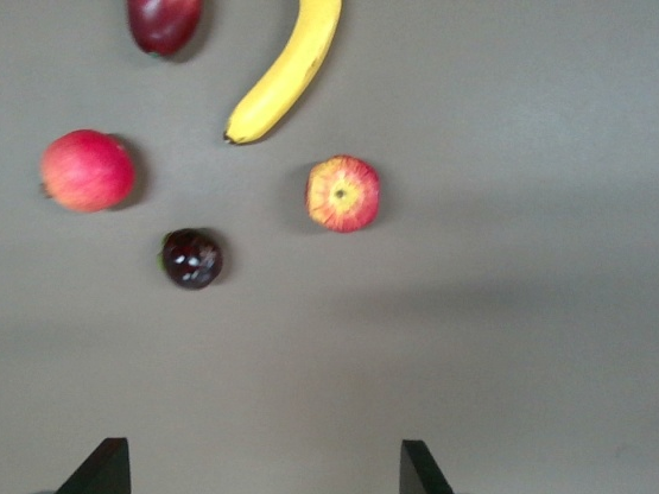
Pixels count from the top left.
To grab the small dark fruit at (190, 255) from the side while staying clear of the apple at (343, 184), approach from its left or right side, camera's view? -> Left
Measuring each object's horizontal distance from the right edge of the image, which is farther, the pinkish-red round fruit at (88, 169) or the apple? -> The pinkish-red round fruit
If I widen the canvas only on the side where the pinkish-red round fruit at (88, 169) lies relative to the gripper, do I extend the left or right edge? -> Left
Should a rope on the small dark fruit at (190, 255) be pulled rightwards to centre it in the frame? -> Yes
